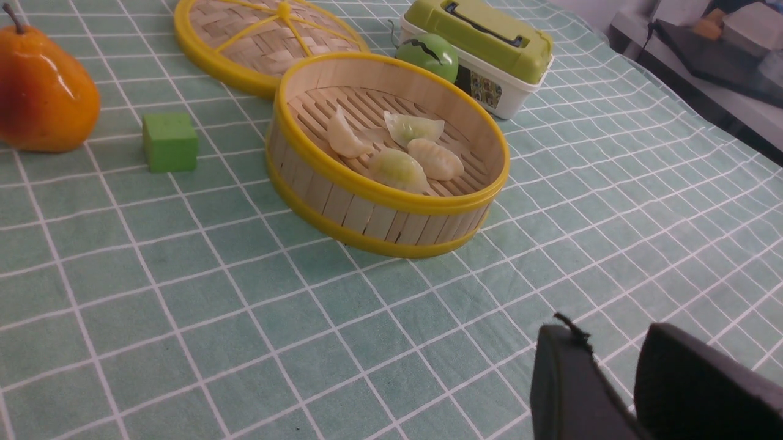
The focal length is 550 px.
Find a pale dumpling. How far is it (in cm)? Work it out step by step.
Position in the image: (438, 161)
Edges: (420, 139), (452, 178)
Apparent size = sqrt((452 - 420)^2 + (178 - 139)^2) = 50 px
True size ≈ 4.8 cm
Depth = focal length * true size / apparent size = 550 * 4.8 / 50 = 52.8 cm
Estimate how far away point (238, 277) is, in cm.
40.1
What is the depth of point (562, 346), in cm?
10.1
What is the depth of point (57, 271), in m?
0.359
